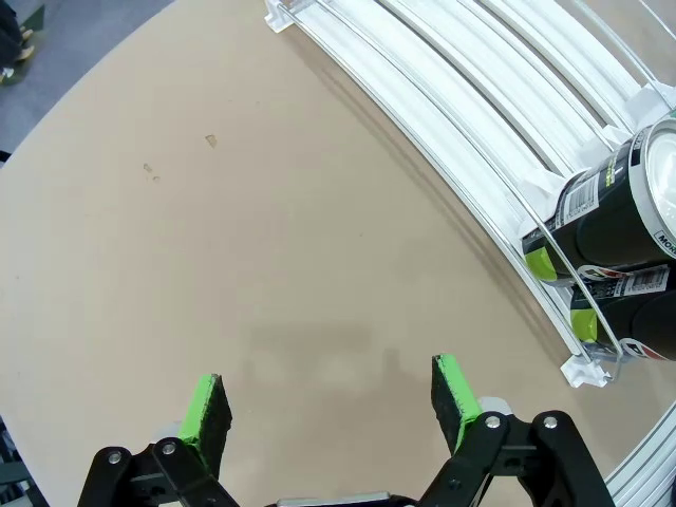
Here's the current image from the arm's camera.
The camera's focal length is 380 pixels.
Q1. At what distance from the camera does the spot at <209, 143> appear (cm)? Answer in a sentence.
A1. Along the camera's viewing axis, the spot at <209, 143> is 27.7 cm out.

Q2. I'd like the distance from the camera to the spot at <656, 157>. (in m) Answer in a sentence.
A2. Measured from the camera, the spot at <656, 157> is 0.103 m away.

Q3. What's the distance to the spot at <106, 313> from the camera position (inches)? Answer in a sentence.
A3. The camera is separated from the spot at <106, 313> by 10.5 in.

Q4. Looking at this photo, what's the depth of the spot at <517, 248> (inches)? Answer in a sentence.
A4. The z-distance from the camera to the spot at <517, 248> is 9.0 in.

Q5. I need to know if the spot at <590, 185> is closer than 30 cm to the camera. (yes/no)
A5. Yes

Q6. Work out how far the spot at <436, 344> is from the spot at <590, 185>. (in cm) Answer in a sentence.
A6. distance from the spot at <436, 344> to the spot at <590, 185> is roughly 14.1 cm

